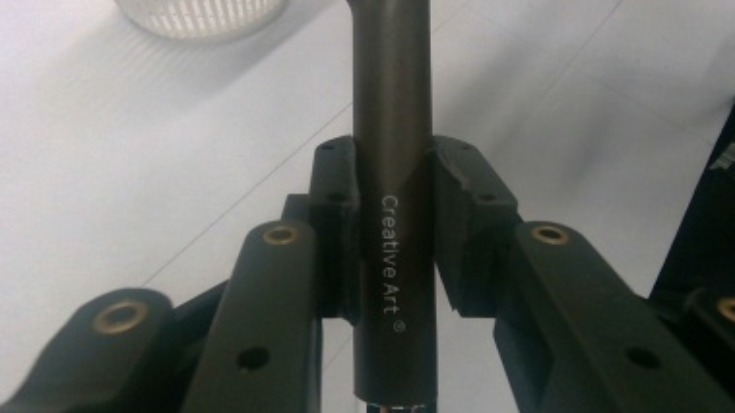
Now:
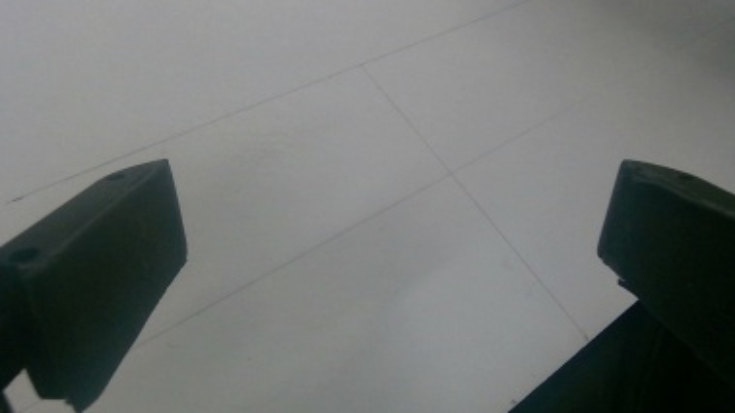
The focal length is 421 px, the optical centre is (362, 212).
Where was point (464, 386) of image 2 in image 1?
out of view
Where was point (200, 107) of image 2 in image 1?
out of view
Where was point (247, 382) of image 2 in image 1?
out of view
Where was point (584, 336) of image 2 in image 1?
out of view
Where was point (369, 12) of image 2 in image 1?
[139, 206]
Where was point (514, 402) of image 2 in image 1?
out of view
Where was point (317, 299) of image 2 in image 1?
out of view
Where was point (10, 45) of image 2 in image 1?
out of view
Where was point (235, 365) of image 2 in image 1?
out of view
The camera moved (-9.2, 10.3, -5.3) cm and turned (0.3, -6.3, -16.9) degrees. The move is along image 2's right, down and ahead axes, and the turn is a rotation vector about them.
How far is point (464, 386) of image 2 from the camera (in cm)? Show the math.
In image 1: out of view, so can't triangulate
Depth by eye ≈ 17.9 cm
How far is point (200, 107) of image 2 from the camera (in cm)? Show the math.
In image 1: out of view, so can't triangulate
Depth by eye ≈ 23.2 cm
